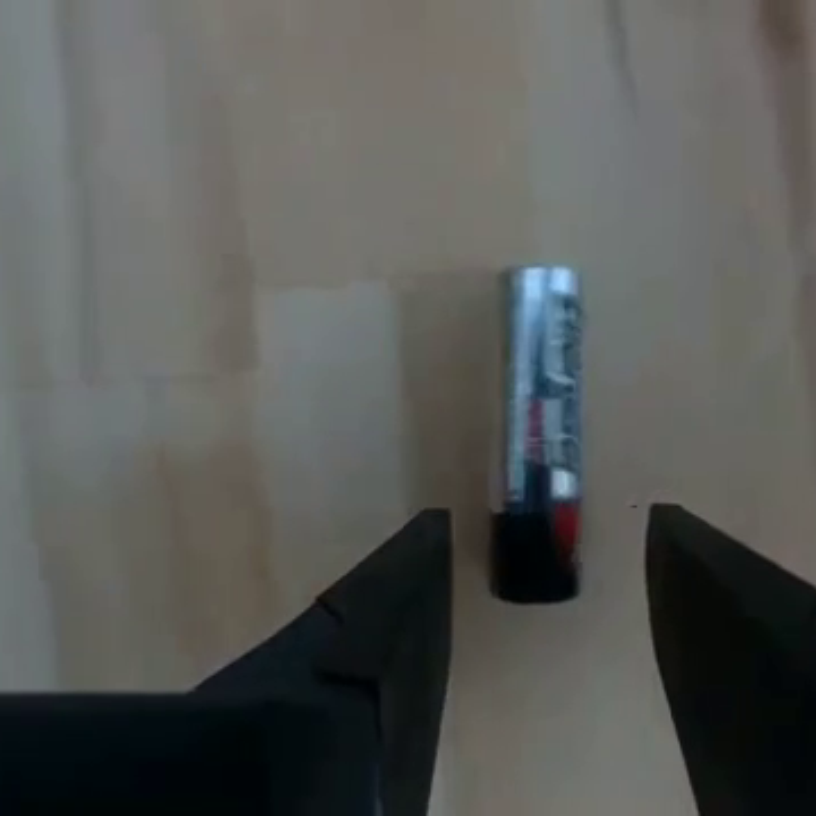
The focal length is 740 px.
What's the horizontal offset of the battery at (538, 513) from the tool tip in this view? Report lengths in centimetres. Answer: Right by 0.1 cm
